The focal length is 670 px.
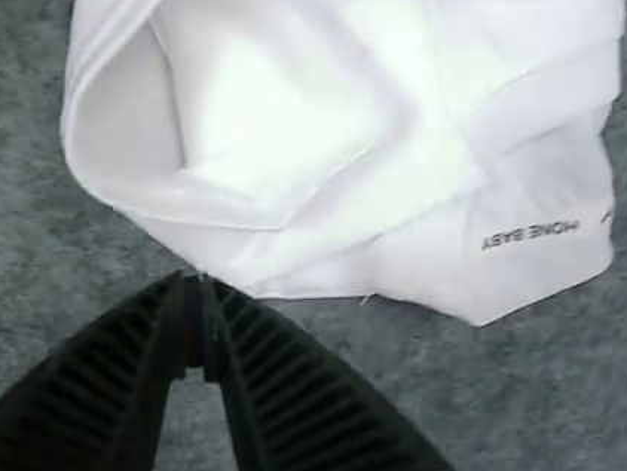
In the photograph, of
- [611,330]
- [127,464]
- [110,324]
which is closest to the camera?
[127,464]

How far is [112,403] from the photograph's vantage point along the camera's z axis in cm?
9.5

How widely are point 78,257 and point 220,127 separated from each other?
72 mm

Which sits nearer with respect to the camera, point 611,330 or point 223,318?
point 223,318

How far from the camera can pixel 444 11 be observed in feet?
0.615

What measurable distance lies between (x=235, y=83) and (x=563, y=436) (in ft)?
0.644

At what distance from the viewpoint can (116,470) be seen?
0.086 meters

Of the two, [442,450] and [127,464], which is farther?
[442,450]

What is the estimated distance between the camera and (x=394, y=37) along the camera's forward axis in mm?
187

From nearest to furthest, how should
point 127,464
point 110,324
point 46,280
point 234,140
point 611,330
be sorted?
point 127,464 < point 110,324 < point 234,140 < point 46,280 < point 611,330

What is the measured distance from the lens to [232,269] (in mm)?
208

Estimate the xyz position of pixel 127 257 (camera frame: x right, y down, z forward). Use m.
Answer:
(-0.063, 0.008, 0.223)

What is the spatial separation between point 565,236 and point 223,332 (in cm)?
13.6

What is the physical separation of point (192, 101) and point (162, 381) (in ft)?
0.327

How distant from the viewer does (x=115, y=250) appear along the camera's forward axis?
221mm

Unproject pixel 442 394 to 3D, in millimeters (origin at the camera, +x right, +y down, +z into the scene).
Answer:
(48, 60, 267)

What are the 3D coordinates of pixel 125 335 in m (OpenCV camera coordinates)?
(-0.031, 0.017, 0.110)

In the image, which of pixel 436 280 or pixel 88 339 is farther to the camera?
pixel 436 280

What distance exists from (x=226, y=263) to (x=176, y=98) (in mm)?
52

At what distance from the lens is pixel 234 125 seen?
191 mm

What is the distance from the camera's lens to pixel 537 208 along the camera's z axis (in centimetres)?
21.2

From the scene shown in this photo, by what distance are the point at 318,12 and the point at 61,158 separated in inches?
3.59

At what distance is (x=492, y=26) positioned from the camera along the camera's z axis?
190 mm
